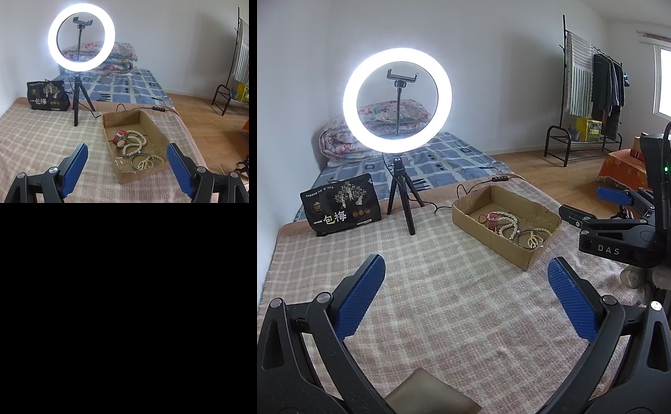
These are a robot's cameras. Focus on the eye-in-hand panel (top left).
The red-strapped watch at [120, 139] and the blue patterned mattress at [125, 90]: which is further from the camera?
the blue patterned mattress

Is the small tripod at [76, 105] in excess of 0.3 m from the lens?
yep

